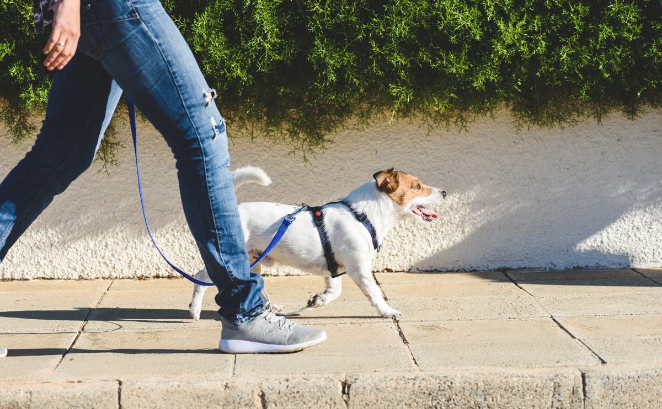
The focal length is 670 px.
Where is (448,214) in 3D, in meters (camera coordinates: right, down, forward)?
(0.89, 0.08, 5.07)

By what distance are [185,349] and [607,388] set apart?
1942mm

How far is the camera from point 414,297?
4.40 meters

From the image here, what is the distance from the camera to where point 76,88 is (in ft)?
9.66

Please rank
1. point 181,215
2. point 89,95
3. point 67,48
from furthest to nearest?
point 181,215
point 89,95
point 67,48

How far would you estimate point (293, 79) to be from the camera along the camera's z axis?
4664 millimetres

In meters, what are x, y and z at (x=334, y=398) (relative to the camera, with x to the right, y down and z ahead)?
(0.01, 0.81, 2.82)

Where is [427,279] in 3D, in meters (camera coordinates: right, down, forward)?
(0.71, 0.55, 4.92)

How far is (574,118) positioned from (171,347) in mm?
3339

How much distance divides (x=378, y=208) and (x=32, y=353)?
6.67 feet

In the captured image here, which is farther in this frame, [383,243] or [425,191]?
[383,243]

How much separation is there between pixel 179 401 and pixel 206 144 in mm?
1069

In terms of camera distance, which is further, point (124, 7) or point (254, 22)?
point (254, 22)

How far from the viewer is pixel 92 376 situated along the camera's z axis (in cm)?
287

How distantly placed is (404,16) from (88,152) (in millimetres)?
2307

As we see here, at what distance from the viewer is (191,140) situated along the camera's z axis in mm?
2730

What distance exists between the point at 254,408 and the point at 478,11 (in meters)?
3.02

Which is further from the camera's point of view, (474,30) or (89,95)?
(474,30)

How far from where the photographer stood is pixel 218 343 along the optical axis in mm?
3346

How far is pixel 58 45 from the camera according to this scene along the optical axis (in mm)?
2467

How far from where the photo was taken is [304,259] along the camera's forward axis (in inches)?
154

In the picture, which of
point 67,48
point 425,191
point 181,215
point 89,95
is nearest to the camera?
point 67,48

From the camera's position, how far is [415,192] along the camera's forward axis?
164 inches
